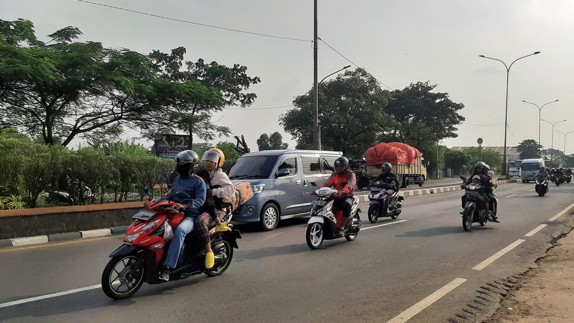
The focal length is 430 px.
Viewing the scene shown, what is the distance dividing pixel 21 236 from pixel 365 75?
3128 cm

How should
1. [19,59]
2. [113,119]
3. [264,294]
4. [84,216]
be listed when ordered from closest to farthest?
[264,294], [84,216], [19,59], [113,119]

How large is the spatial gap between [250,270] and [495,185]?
697 centimetres

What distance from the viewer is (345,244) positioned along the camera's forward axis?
8.03m

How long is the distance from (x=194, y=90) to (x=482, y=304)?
13.3m

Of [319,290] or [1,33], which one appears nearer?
[319,290]

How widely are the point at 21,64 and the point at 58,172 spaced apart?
150 inches

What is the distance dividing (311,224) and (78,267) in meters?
3.65

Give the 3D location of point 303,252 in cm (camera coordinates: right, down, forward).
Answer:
(28, 153, 720)

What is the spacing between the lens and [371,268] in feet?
20.0

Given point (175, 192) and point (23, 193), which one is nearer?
point (175, 192)

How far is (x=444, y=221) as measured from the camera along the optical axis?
11.2 meters

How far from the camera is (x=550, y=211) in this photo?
45.0 ft

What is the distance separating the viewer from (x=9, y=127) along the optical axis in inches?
626

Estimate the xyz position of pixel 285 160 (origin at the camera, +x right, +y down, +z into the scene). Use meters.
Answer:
(-0.05, -0.02, 10.10)

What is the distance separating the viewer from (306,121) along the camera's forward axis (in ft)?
115

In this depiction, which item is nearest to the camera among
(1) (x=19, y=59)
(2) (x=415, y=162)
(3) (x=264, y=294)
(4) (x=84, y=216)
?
(3) (x=264, y=294)

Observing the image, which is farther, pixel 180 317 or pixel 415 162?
pixel 415 162

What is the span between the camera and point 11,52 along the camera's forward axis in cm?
1167

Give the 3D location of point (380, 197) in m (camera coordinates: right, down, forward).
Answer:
(2.41, 0.92, 11.03)

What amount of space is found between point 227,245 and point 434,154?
184ft

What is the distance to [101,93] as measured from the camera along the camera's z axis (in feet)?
49.8

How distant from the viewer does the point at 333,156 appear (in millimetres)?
11766
